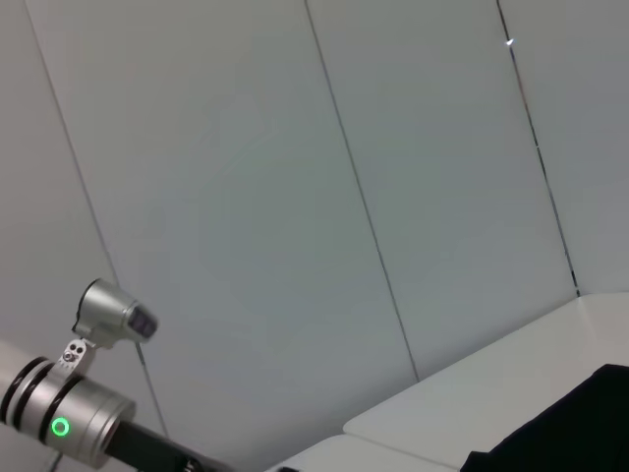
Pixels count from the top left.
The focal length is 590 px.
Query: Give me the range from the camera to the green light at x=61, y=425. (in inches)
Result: about 18.6 in
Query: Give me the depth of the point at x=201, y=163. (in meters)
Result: about 0.847 m
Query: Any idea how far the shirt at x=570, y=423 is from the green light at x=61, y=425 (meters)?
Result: about 0.510 m
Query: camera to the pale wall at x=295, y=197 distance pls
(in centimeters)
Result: about 90.6 cm
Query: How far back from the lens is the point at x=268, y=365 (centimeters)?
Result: about 87.1 cm
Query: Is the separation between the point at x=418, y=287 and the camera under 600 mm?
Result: no
